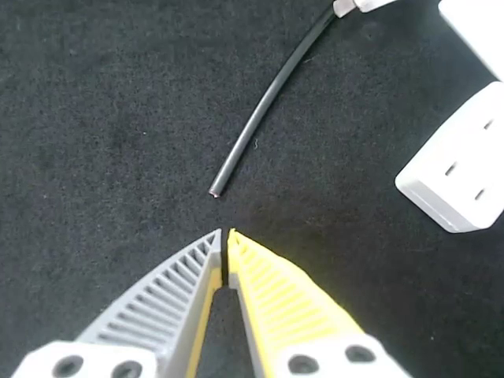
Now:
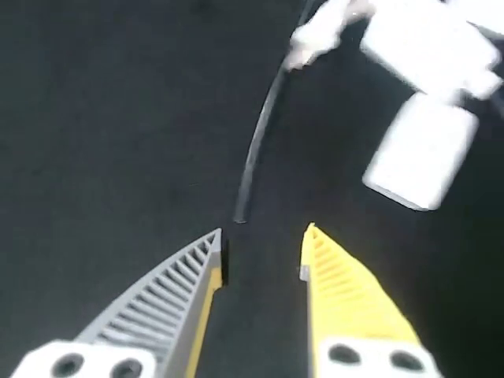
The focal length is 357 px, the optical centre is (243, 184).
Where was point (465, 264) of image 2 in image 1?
[498, 323]
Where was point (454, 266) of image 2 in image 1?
[485, 322]
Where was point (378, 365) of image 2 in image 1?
on the gripper
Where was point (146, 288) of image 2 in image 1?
on the gripper
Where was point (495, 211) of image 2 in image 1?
out of view
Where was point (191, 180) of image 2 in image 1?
[162, 125]
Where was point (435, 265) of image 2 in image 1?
[461, 316]
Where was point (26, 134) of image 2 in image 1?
out of view
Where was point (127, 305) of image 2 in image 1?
on the gripper
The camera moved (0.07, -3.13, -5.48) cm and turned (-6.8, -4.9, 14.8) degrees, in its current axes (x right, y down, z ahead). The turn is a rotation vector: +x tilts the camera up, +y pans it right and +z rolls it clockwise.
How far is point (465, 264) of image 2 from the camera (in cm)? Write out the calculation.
In image 1: (498, 323)
Lens distortion: small
Without the rotation = (498, 323) rotated by (6.8, 4.9, -14.8) degrees = (562, 209)
Parallax in x = 562 - 465 = 97 px
Pixels from centre = 562 - 243 = 319 px
Depth = (focal length × move right - pixels from centre × move ahead) / parallax = (357 × 0.07 - 319 × (-5.48)) / 97 = (24.99 - (-1748.12)) / 97 = 1773.11 / 97 = 18.3 cm
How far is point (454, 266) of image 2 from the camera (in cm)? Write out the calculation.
In image 1: (485, 322)
Lens distortion: small
Without the rotation = (485, 322) rotated by (6.8, 4.9, -14.8) degrees = (548, 211)
Parallax in x = 548 - 454 = 94 px
Pixels from centre = 548 - 243 = 305 px
Depth = (focal length × move right - pixels from centre × move ahead) / parallax = (357 × 0.07 - 305 × (-5.48)) / 94 = (24.99 - (-1671.4)) / 94 = 1696.39 / 94 = 18.0 cm
